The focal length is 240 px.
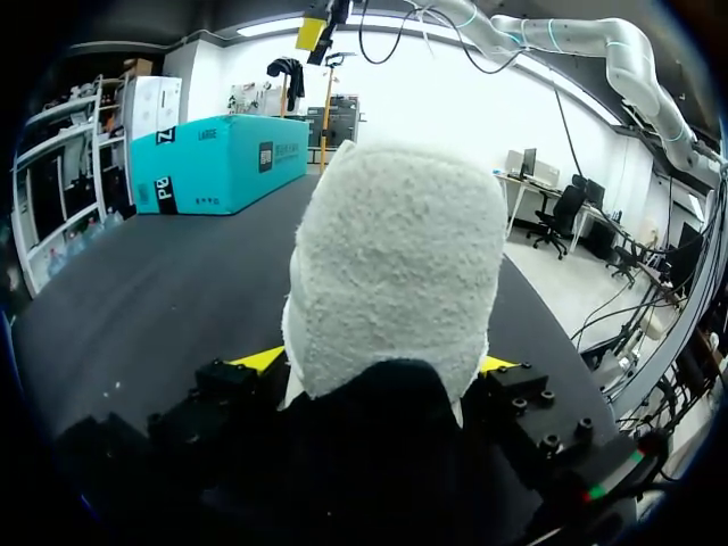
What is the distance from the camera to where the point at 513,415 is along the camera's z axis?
53mm

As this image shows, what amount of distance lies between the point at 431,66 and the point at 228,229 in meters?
3.24

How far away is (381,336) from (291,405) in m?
0.05

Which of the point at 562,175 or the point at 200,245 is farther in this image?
the point at 562,175

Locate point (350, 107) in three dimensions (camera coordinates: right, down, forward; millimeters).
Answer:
(-242, -1749, 2242)

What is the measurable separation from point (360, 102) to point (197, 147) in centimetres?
286.2

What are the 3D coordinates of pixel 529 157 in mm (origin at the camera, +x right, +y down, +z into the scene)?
(2004, -1372, 2356)

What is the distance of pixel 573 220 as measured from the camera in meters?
2.22

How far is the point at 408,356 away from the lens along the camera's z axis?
6.2 centimetres

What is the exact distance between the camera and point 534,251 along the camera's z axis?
2.49 m

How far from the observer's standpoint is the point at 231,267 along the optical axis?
201 millimetres

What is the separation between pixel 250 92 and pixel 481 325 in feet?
12.57

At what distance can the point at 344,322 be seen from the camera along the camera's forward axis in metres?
0.06

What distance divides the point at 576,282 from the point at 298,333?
2947 millimetres

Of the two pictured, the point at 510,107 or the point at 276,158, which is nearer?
the point at 276,158

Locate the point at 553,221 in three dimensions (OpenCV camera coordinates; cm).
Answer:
(229.0, -55.2, 236.8)

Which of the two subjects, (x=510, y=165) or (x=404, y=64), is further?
(x=510, y=165)

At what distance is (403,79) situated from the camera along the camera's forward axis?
2.30m

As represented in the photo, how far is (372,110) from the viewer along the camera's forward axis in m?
2.53

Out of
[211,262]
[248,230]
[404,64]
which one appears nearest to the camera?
[211,262]

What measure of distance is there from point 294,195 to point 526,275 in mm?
2210

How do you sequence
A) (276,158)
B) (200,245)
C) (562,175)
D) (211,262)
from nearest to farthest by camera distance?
1. (211,262)
2. (200,245)
3. (276,158)
4. (562,175)

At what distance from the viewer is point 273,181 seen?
0.44 m
